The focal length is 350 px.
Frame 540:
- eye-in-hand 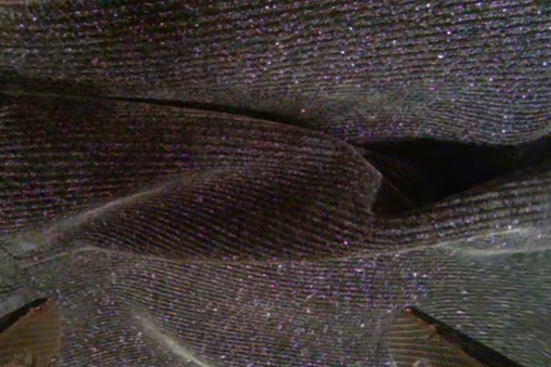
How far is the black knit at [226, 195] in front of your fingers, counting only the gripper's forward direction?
0.03 meters
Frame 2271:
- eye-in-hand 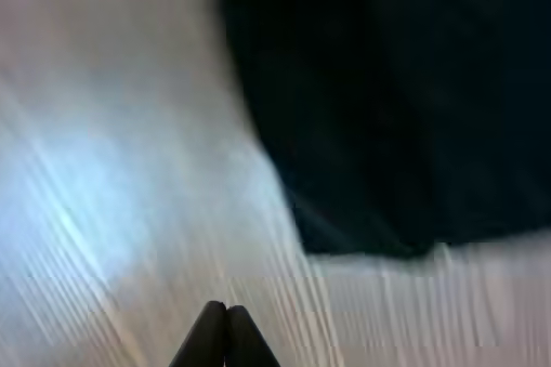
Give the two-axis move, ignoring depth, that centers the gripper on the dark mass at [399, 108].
0.11 meters to the right and 0.03 meters up
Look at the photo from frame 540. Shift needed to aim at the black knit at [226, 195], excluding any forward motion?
0.00 meters to the right and 0.02 meters up
